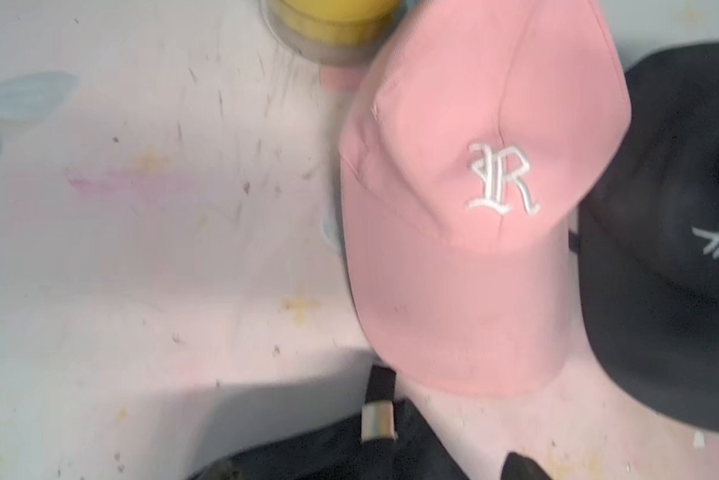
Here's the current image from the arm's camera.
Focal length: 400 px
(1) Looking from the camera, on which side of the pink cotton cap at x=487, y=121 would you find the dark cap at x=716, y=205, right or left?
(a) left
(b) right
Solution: b
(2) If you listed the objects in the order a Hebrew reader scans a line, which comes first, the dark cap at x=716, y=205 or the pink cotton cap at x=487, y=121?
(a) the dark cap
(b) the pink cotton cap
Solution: a
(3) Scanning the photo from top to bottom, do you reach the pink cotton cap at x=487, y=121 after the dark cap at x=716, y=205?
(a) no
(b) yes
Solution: a
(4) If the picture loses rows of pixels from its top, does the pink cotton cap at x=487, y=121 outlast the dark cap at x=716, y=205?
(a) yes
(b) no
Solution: b
